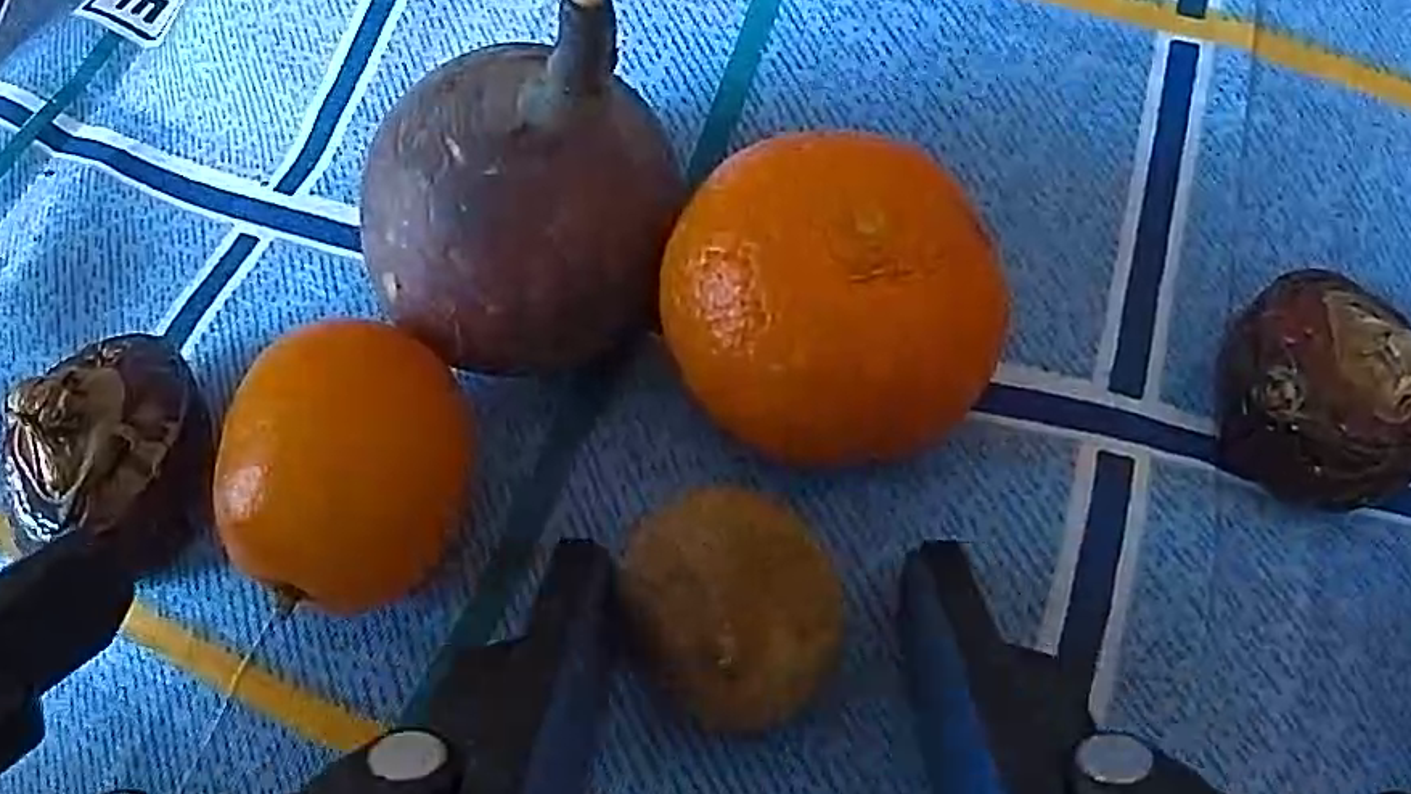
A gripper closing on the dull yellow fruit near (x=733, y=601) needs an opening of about 2.4 cm.
